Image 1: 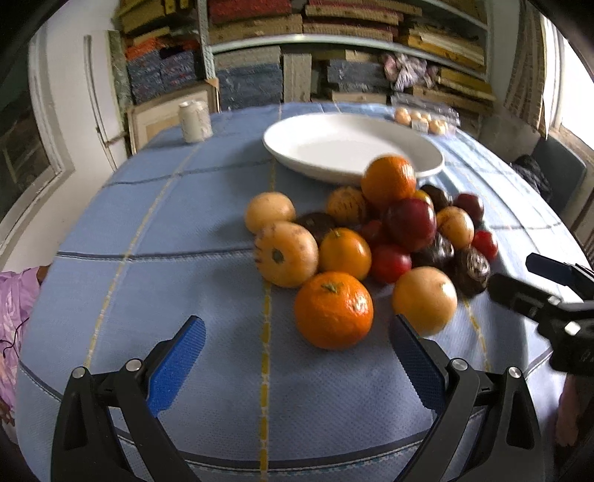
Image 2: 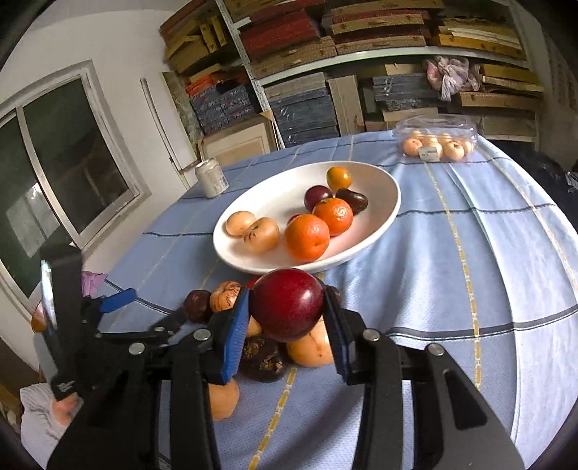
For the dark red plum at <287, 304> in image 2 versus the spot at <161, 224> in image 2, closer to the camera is the dark red plum at <287, 304> in image 2.
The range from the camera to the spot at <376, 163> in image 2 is 15 inches.
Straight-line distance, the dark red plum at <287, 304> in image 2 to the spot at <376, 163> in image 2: 15 inches.
